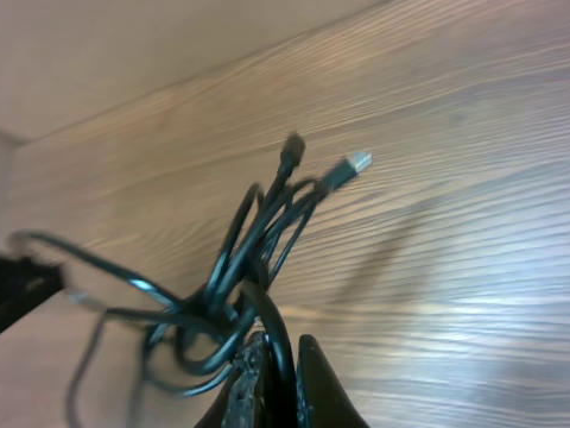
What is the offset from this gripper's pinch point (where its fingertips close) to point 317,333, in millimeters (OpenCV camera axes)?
(34, 95, 322)

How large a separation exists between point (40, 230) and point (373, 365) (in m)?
0.680

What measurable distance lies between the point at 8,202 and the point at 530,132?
0.968 metres

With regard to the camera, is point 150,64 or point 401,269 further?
point 150,64

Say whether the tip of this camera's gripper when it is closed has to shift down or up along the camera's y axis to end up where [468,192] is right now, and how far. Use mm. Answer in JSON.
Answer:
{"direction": "up", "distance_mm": 56}

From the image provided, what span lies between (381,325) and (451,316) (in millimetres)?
67

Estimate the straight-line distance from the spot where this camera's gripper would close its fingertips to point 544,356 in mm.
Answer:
317

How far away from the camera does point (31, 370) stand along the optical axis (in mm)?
649

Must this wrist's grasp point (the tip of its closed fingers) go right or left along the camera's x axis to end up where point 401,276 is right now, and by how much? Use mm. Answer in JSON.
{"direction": "right", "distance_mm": 117}

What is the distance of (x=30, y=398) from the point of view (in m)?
0.630

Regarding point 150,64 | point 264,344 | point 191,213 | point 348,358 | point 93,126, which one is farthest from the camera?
point 93,126

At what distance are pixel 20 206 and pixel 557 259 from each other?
0.932 m

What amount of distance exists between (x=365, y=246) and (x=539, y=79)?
24.0 cm

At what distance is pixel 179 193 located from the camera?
22.92 inches

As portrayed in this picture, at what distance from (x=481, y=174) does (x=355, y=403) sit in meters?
0.258

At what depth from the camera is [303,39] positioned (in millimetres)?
540

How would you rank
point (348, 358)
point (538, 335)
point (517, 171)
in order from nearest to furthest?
point (538, 335)
point (517, 171)
point (348, 358)

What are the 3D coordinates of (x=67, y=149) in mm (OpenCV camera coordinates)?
(-440, -131, 784)

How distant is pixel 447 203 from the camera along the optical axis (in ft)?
1.259

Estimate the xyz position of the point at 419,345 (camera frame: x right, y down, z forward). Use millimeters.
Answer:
(128, 125, 363)

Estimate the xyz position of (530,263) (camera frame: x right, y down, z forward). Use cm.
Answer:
(21.8, 4.4, 33.5)

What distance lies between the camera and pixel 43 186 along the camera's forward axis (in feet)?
2.599

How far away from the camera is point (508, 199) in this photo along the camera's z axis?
35.6cm

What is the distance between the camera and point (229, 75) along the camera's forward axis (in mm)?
598

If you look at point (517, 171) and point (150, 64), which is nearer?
point (517, 171)

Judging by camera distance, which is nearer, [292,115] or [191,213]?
[292,115]

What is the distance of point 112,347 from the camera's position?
1.860 ft
